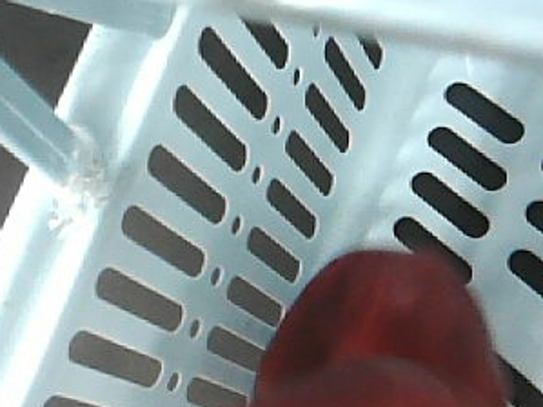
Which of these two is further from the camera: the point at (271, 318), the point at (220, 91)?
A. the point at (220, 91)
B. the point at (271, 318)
B
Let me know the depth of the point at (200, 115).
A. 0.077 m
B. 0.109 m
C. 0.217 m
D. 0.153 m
C
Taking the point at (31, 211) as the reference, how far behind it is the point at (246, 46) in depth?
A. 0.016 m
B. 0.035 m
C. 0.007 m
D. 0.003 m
B
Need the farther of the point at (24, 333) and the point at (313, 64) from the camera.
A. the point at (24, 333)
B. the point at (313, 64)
B
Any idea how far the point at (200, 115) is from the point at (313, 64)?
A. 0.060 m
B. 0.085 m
A
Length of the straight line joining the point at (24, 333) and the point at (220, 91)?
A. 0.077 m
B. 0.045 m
A
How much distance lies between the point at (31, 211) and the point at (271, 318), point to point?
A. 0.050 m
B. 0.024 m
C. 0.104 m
C
